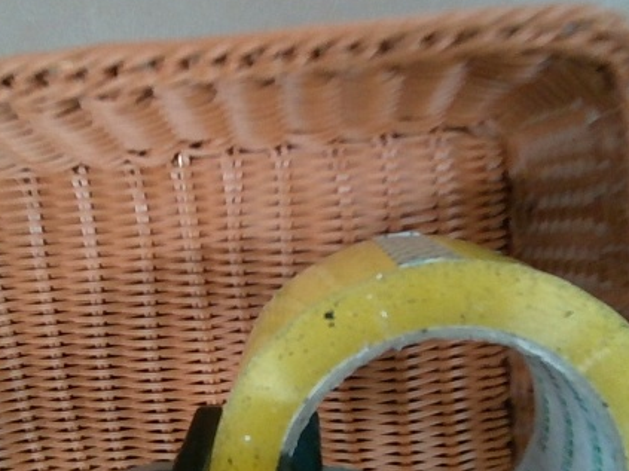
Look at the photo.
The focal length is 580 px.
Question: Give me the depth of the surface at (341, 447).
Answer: 270 mm.

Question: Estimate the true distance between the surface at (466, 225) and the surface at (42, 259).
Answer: 186 mm.

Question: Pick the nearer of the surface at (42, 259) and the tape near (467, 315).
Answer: The tape near (467, 315).

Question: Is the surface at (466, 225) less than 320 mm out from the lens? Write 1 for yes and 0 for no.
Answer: 1

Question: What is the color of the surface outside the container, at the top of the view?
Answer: Plain grey

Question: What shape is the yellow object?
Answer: A round ring with a hollow center

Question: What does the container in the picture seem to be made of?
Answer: Woven wicker or a wicker-like plastic

